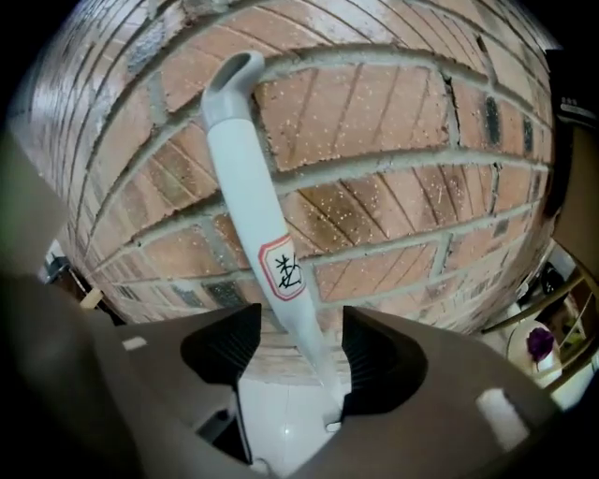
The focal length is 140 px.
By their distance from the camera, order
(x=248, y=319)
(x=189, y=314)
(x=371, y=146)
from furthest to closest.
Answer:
1. (x=189, y=314)
2. (x=248, y=319)
3. (x=371, y=146)

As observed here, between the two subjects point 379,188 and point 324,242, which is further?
point 324,242

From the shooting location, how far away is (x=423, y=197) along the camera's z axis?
7.2 centimetres

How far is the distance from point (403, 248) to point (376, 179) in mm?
58

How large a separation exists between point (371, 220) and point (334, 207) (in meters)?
0.03

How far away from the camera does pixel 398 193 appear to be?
0.07 meters

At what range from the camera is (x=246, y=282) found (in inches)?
4.63

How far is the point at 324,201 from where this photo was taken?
0.258 feet

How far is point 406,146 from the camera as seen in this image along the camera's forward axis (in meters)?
0.06

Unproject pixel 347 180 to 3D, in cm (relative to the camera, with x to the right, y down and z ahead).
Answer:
(2.5, -3.2, 7.2)

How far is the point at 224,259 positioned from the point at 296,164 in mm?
90

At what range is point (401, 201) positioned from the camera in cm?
7.5

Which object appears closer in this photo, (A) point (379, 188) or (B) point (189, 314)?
(A) point (379, 188)

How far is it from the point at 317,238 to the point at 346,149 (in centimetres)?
5.5

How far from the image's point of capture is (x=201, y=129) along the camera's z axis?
5.8cm

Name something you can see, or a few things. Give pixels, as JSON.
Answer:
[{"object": "handle", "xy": [251, 182]}]

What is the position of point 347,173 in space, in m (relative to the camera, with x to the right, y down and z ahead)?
(0.025, -0.035, 0.070)

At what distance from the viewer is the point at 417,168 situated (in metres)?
0.06
